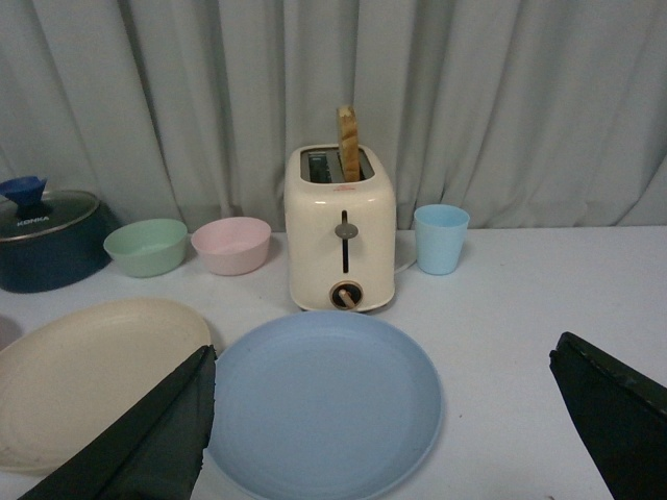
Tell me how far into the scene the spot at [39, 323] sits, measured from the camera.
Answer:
52.6 centimeters
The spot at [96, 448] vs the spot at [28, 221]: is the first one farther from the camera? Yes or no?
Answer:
no
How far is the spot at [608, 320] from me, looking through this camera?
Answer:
51.7 centimeters
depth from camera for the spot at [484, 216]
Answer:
71.8 centimeters
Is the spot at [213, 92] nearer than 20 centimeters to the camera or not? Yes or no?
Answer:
no
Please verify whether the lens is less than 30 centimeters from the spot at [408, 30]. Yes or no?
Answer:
no
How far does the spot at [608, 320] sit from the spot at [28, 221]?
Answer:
78.7 centimeters
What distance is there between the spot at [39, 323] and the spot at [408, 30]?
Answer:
60.5 centimeters
